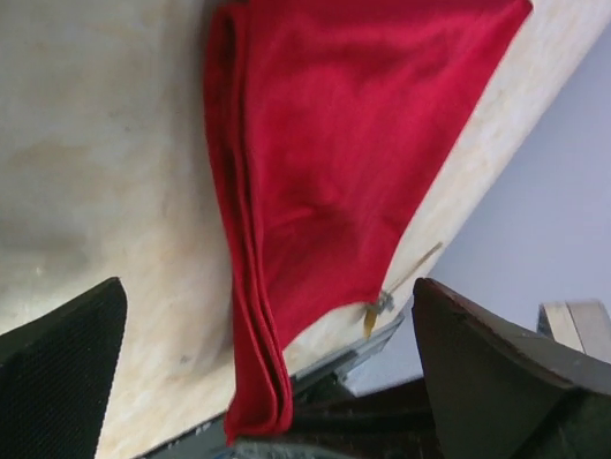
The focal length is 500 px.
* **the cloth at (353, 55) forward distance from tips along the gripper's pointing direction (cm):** 9.1
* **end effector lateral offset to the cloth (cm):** right 3.2
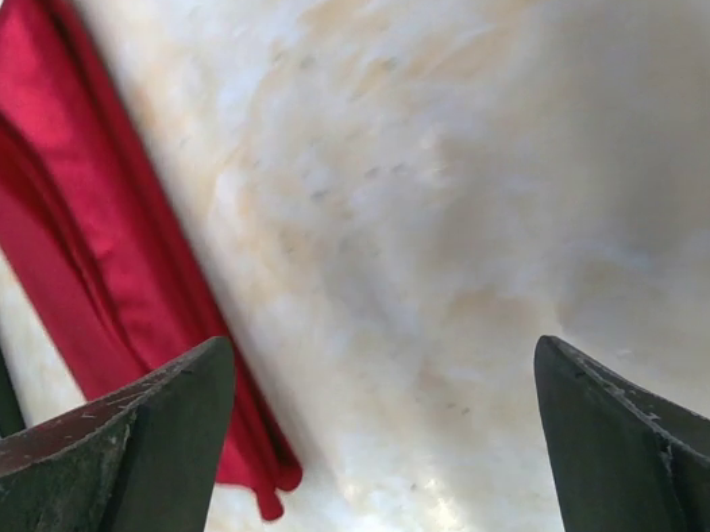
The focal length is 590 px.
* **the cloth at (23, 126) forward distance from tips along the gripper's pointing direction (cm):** 13.5
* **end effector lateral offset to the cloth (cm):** left 16.5
